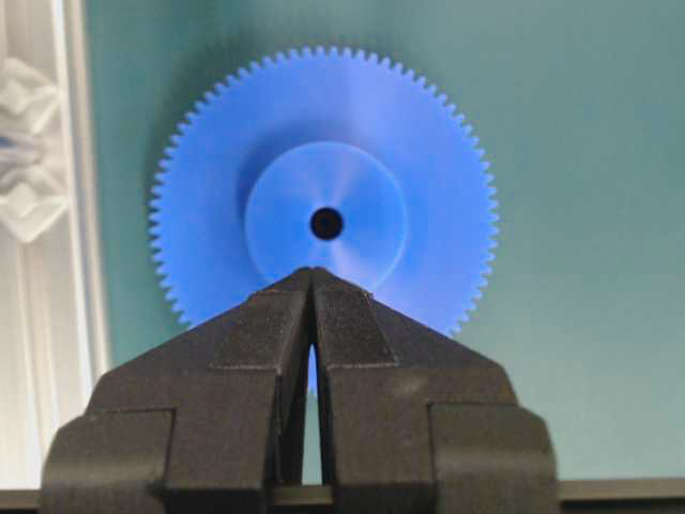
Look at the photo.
From where this photo was taken, how far away is the spot at pixel (54, 393)? Reply in plain English.
It's 24.2 cm away.
From where this photo was taken, how far away is the gear at pixel (328, 161)? Reply in plain English.
It's 23.4 cm away.
From where this photo was taken, how far away is the spot at pixel (73, 77)? Reply in plain English.
It's 23.6 cm away.
From where this photo was taken, how far away is the spot at pixel (106, 76)? Reply in plain English.
It's 25.1 cm away.
